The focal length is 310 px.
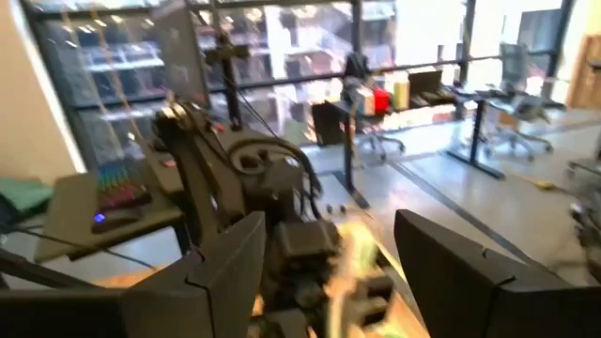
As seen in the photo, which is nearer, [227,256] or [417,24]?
[227,256]

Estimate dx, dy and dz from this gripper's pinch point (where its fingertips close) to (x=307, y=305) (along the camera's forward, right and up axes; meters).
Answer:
(0.156, -0.009, -0.102)

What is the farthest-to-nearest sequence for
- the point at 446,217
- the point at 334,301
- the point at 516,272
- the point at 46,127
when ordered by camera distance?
the point at 46,127 → the point at 446,217 → the point at 334,301 → the point at 516,272

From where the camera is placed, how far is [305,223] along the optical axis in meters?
0.27

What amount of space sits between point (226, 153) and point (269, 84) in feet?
10.85

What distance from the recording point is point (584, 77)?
426.3 cm

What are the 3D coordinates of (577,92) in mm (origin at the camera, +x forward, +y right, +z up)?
(4346, 3923, 1099)

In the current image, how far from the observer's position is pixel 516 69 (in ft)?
9.91

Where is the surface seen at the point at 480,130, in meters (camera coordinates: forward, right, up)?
(2.993, 1.729, 0.381)

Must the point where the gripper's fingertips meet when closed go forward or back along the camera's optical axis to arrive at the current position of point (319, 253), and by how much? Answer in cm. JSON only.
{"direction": "forward", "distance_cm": 15.2}

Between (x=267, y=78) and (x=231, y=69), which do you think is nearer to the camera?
(x=231, y=69)

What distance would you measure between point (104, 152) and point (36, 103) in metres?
0.76

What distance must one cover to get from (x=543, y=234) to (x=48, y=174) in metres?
4.44

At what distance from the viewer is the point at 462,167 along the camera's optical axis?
3.11 m

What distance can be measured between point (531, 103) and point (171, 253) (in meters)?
3.56

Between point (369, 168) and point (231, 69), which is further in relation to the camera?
point (369, 168)

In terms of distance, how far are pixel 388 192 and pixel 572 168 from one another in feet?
5.59

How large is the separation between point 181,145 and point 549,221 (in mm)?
2645

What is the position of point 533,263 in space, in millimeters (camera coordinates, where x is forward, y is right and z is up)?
(1826, 1386, -579)

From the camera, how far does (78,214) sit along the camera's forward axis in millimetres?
903

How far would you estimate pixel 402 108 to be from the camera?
232.0cm

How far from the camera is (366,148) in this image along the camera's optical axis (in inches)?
146.01

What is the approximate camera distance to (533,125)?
393.0 cm

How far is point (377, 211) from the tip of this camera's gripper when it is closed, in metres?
2.49

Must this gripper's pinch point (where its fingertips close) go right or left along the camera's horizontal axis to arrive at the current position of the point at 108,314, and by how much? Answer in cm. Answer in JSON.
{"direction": "left", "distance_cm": 3.3}

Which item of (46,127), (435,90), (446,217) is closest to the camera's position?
(446,217)

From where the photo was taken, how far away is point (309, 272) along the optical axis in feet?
0.92
